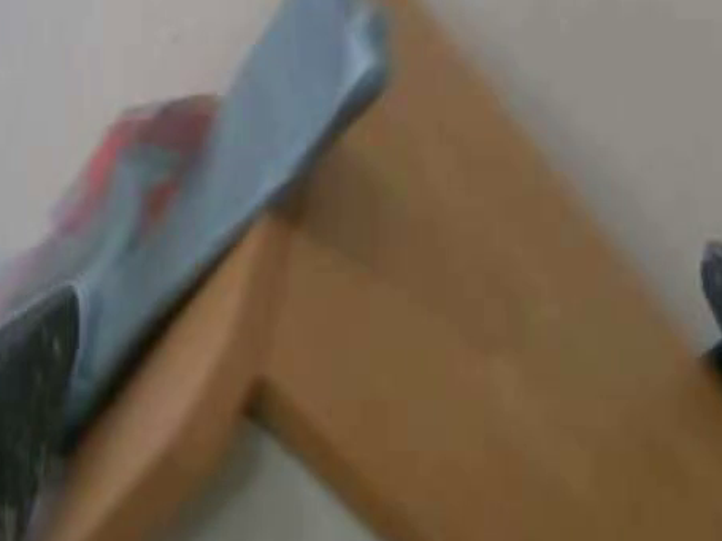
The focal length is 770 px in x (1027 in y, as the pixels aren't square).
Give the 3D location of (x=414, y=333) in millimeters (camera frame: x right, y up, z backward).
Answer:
(22, -19, -318)

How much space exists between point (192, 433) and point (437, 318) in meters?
0.141

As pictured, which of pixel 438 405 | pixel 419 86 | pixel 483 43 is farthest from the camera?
pixel 483 43

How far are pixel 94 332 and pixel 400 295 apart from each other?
0.125 m

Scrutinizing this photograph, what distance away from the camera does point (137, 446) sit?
24.4 centimetres

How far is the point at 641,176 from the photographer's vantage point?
0.599 m

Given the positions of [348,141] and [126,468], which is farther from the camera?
[348,141]

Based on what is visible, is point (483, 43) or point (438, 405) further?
point (483, 43)

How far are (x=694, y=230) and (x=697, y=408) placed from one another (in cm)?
11.1

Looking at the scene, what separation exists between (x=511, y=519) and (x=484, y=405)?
4.0 cm

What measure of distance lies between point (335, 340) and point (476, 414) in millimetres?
82

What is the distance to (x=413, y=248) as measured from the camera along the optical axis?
35.4 centimetres

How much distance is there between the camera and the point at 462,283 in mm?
375

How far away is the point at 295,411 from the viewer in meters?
0.240

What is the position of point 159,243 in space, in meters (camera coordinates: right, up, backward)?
(-0.079, 0.008, -0.299)

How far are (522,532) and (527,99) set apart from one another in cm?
32.2

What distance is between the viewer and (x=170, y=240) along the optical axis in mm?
295

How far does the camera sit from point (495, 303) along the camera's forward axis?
39.2 centimetres

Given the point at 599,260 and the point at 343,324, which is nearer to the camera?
the point at 343,324

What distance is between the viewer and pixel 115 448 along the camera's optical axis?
262mm

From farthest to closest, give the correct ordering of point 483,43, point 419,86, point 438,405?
1. point 483,43
2. point 419,86
3. point 438,405

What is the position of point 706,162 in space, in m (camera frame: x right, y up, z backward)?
(0.262, 0.062, -0.591)

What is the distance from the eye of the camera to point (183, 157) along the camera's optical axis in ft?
0.999
